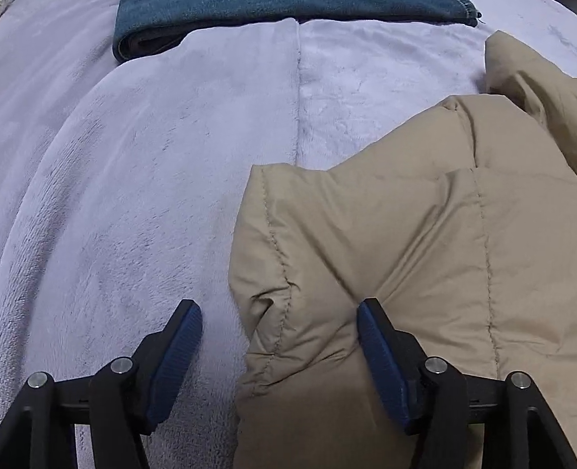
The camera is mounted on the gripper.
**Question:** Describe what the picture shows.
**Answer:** Dark gripper fingers with small round fasteners reach over a crumpled tan cloth item lying on a pale lilac fabric surface, with a dark teal-blue piece of fabric at the top.

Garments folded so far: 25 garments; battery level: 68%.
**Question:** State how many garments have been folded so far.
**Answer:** 25 garments have been folded so far.

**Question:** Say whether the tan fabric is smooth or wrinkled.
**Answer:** The tan fabric is wrinkled.

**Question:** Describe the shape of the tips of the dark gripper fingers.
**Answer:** The tips of the gripper fingers are rounded.

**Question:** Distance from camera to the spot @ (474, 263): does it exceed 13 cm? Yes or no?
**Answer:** No

